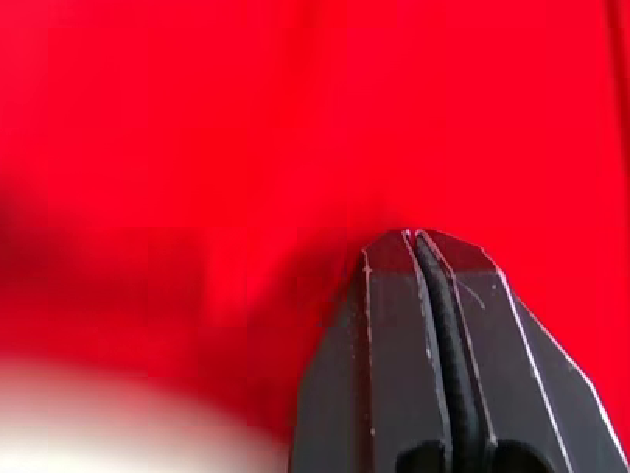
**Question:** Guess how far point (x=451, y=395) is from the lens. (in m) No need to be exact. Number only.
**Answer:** 0.06

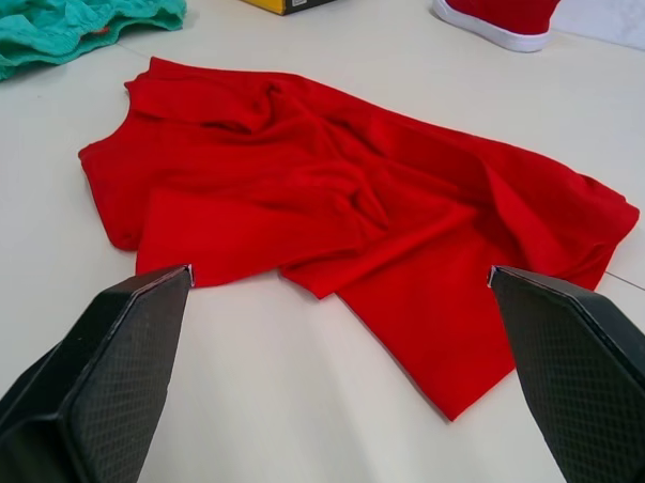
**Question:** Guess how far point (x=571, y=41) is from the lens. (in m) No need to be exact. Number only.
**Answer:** 0.49

